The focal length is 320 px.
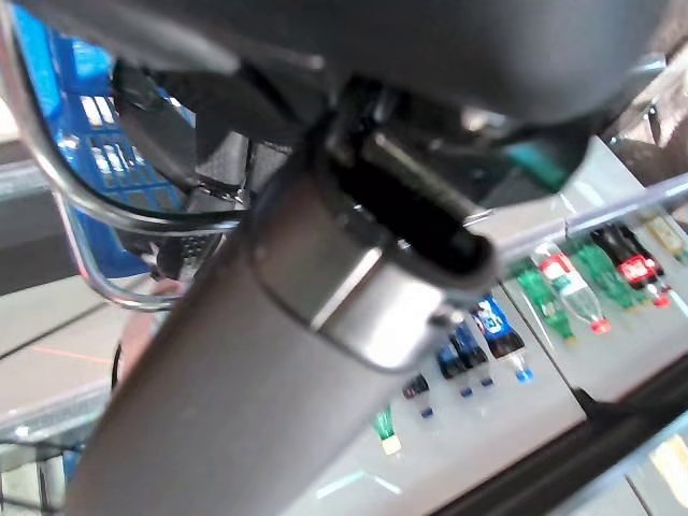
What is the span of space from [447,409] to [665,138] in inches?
57.32

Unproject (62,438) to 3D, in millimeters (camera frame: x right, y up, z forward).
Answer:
(-397, -228, 455)

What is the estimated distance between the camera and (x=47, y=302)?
74.1cm

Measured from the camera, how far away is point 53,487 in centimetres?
57.8

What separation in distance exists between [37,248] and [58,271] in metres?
0.088

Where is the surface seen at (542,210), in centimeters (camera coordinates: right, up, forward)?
(52.1, 17.5, 85.6)

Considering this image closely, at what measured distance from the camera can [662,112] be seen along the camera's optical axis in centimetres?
126.0

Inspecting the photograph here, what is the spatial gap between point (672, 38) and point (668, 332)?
98.2cm

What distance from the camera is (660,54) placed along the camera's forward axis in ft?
3.533

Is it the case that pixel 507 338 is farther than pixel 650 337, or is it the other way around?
pixel 650 337

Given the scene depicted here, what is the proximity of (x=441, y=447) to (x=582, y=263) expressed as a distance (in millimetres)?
743

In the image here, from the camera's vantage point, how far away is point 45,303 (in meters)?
0.739

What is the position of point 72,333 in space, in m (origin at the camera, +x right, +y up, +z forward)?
(-0.596, -0.125, 0.713)

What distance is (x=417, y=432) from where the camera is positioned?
773 mm

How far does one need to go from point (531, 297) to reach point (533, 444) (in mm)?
399

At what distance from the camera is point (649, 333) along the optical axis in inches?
37.73

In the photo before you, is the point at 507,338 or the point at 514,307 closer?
the point at 507,338

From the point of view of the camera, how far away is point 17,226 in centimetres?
60.5

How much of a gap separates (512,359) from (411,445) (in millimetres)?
315

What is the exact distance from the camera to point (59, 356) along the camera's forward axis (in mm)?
687
